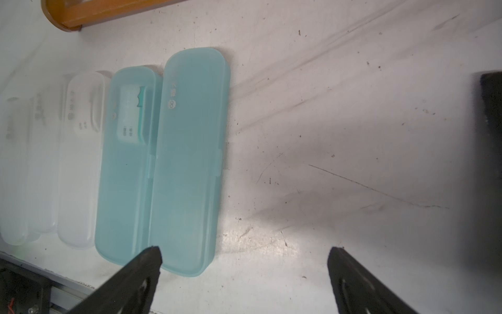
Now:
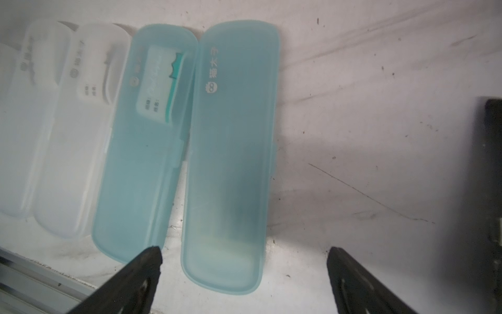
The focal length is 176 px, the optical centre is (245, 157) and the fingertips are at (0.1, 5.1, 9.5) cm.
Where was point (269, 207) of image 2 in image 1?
[276, 211]
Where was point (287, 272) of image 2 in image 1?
[303, 273]
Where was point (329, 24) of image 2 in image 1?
[310, 33]
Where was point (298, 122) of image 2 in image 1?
[294, 127]
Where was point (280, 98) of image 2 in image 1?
[273, 108]
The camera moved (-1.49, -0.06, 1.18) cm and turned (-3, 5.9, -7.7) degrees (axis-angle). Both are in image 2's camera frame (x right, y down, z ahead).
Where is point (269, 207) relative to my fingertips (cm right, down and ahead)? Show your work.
In image 1: (276, 211)
Lens distortion: small
With the camera's turn undone = (276, 211) rotated by (3, -5.9, 7.7) degrees = (251, 203)
Parallax in x = 251 - 269 = -18 px
Pixels from centre = 251 - 245 = 6 px
Depth = (focal length * move right - pixels from centre * move ahead) / parallax = (176 * (-1.49) - 6 * 1.18) / (-18) = (-262.24 - 7.08) / (-18) = -269.32 / (-18) = 15.0 cm
Right of the camera ~ 2.0 cm
Down from the camera ~ 3.9 cm
Offset = (right, down, depth) - fingertips = (2.0, 3.9, 15.0) - (0.1, 5.1, 9.5) = (1.9, -1.2, 5.5) cm
Is that point where the fingertips would close? no
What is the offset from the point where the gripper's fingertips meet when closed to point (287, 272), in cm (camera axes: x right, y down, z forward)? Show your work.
In image 1: (303, 273)
Lens distortion: small
With the camera's turn undone = (303, 273) rotated by (3, -5.9, 7.7) degrees = (268, 263)
Parallax in x = 268 - 287 = -19 px
Pixels from centre = 268 - 245 = 23 px
Depth = (focal length * move right - pixels from centre * move ahead) / parallax = (176 * (-1.49) - 23 * 1.18) / (-19) = (-262.24 - 27.14) / (-19) = -289.38 / (-19) = 15.2 cm
Right of the camera ~ 3.6 cm
Down from the camera ~ 9.3 cm
Offset = (right, down, depth) - fingertips = (3.6, 9.3, 15.2) - (0.1, 5.1, 9.5) = (3.5, 4.2, 5.7) cm
Is that point where the fingertips would close? no
